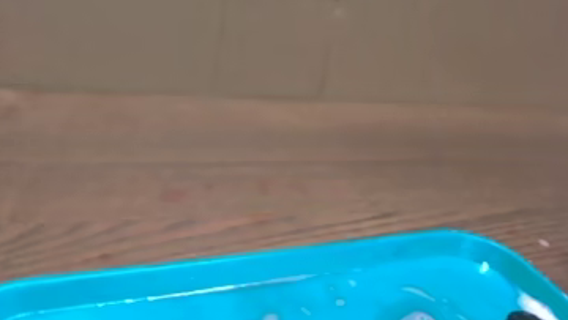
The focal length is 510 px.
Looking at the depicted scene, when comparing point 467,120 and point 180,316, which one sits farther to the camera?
point 467,120

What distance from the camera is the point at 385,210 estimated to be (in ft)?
1.572

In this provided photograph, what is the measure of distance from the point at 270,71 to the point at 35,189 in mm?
341

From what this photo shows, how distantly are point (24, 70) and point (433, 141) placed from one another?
0.489 meters

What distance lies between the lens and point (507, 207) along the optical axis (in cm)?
52.8

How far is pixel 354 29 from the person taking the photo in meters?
0.664

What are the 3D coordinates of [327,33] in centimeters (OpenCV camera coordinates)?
(5.4, -16.1, 65.7)

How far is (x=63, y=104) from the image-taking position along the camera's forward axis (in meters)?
0.547

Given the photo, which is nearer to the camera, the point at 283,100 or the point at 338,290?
the point at 338,290

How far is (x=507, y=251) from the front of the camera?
0.428 meters

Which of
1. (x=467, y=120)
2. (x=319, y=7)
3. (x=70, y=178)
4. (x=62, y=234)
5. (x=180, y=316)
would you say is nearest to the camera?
(x=180, y=316)

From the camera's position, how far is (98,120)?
529mm

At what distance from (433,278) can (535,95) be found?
53.5 cm

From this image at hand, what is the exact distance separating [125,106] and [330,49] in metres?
0.272

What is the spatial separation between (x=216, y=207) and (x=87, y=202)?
106 millimetres

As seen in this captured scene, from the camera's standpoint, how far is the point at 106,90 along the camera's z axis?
600 mm

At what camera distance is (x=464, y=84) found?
0.764m

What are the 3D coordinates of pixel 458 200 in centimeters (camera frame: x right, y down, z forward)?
(17.1, 4.0, 51.9)

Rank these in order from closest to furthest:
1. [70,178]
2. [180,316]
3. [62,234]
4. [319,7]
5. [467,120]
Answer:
[180,316]
[62,234]
[70,178]
[319,7]
[467,120]

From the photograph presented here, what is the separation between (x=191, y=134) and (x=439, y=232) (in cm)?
26.6

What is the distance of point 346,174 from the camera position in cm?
52.6

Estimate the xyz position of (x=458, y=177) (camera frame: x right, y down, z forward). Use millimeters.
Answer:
(186, 19, 565)

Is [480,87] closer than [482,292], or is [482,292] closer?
[482,292]
